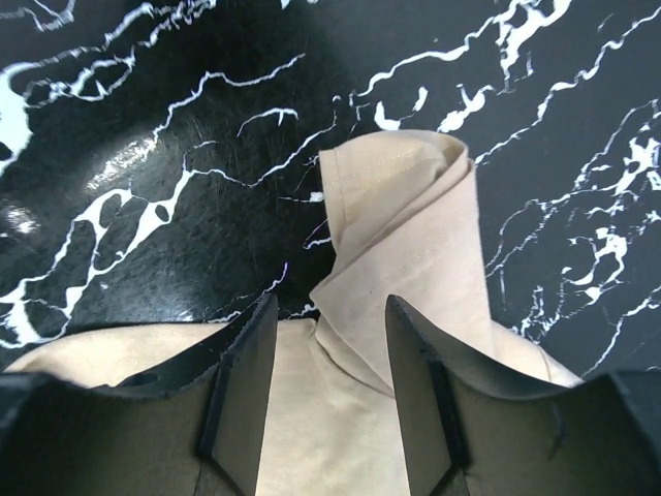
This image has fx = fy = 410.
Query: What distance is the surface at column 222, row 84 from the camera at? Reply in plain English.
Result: The depth is 167mm.
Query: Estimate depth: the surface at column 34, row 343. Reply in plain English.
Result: It's about 159mm away.
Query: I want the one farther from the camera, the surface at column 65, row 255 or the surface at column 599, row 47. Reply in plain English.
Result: The surface at column 599, row 47 is more distant.
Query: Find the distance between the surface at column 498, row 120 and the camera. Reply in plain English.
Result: About 201mm.
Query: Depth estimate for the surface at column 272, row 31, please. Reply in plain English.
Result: 170mm, roughly.
